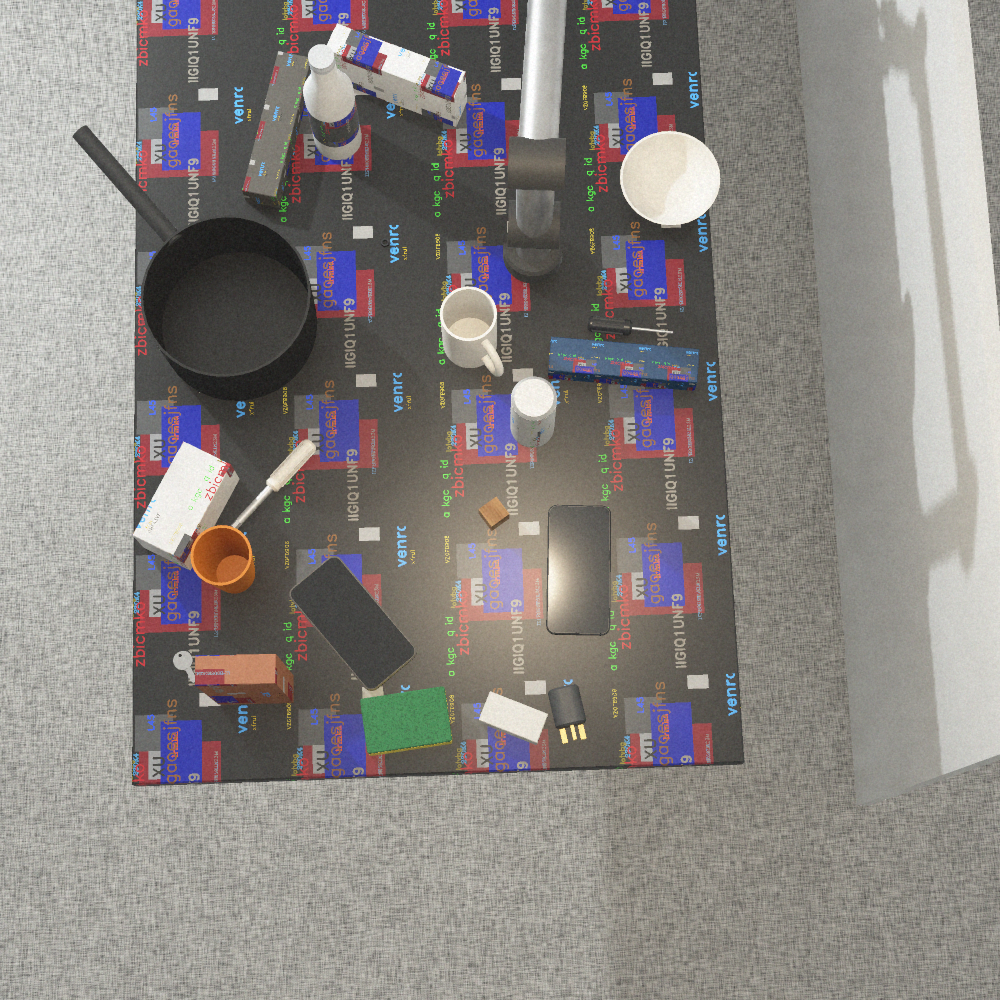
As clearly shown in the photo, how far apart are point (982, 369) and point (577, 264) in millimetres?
522

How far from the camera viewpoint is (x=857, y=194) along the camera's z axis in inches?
111.83

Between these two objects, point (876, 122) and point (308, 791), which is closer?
point (876, 122)

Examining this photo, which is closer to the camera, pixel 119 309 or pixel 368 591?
pixel 368 591

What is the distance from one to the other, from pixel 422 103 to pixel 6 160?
113.6 cm

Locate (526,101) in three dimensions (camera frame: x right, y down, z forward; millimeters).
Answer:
(29, -432, 2088)

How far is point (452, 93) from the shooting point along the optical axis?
7.692 feet

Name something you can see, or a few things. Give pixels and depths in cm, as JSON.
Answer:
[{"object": "bowl", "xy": [670, 178], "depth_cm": 241.1}, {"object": "box", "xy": [186, 504], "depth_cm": 224.7}]

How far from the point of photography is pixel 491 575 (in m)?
2.31

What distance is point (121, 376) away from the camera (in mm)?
3175

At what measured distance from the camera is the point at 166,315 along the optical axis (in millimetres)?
2373

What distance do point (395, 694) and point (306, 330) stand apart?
0.44m

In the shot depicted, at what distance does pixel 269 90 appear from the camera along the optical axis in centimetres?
240.3

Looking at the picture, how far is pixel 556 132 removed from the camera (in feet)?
6.83

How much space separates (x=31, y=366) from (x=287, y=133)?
3.177 ft

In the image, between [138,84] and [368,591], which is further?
[138,84]

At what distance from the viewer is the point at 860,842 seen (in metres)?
3.01

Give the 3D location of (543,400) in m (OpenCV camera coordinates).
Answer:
(0.050, -0.114, 2.213)
